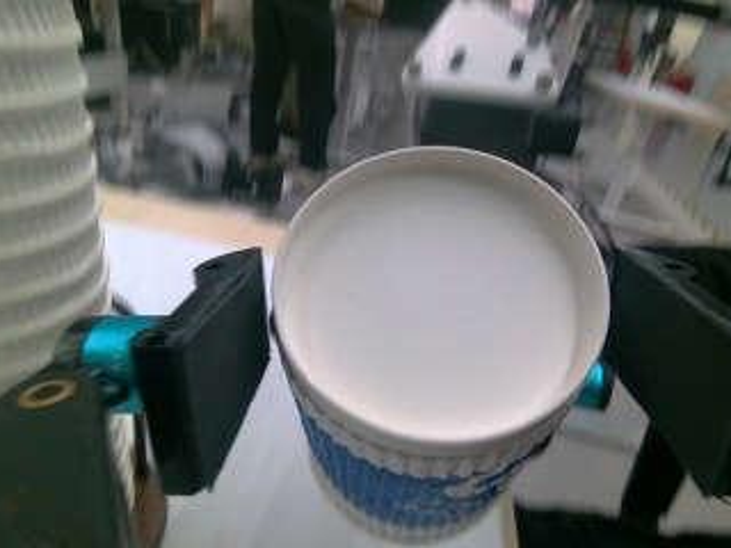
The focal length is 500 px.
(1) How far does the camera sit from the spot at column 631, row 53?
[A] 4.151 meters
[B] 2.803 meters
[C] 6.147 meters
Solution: B
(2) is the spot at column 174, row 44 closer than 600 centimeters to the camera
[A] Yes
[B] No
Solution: A
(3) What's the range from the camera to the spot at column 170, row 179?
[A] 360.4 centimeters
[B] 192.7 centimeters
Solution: B
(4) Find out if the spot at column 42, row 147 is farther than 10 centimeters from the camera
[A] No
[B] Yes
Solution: B
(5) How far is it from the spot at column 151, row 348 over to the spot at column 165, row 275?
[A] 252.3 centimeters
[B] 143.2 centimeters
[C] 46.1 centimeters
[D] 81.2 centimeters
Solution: C
